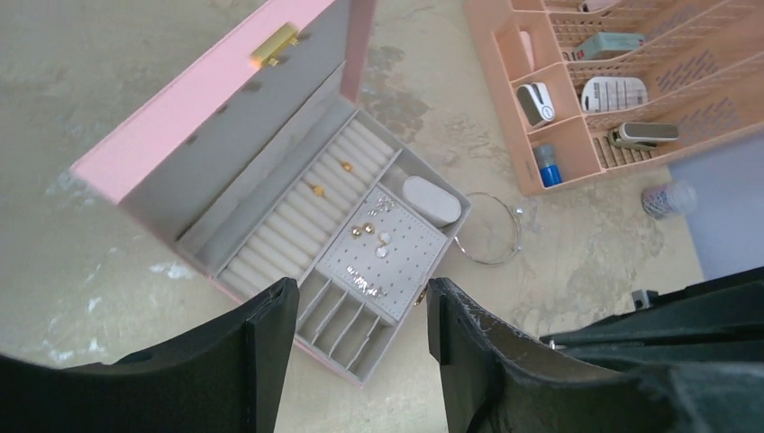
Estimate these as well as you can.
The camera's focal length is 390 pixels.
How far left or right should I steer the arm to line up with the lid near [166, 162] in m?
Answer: 0.103 m left.
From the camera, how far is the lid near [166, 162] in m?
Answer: 0.192 m.
